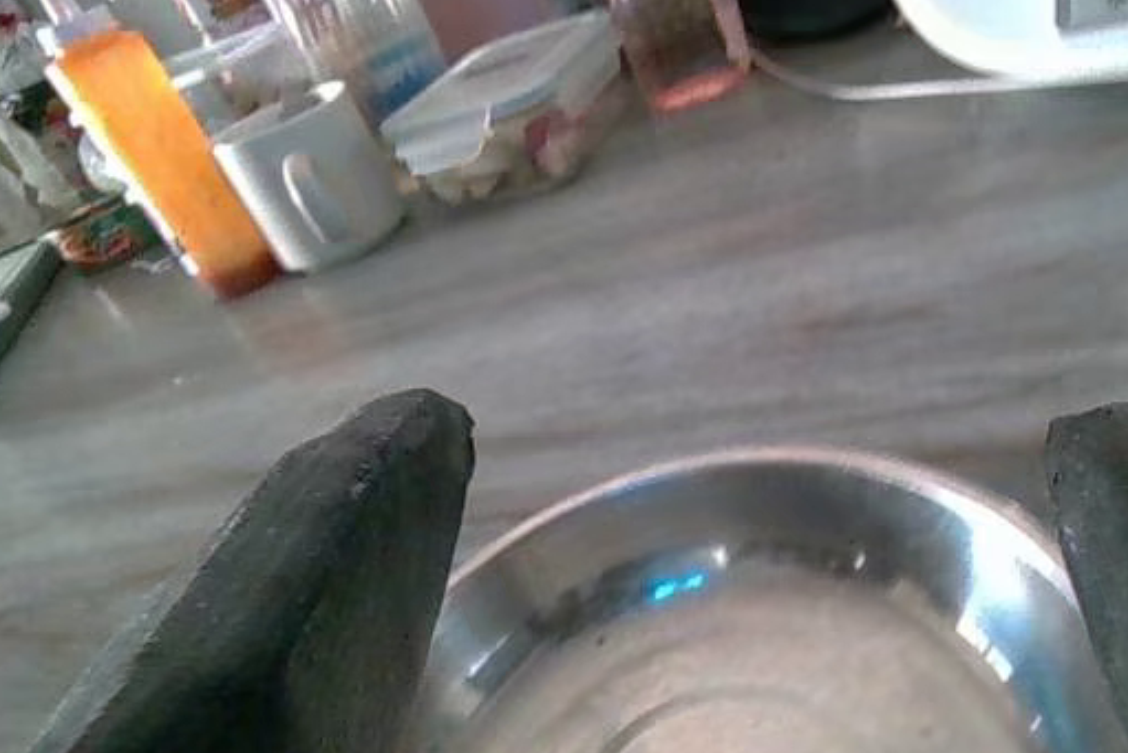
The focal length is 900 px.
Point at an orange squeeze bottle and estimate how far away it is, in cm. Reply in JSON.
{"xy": [155, 142], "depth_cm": 49.8}
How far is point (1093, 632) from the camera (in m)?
0.092
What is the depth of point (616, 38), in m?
0.553
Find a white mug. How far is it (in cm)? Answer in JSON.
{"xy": [321, 182], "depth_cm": 49.5}
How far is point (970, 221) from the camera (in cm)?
32.5
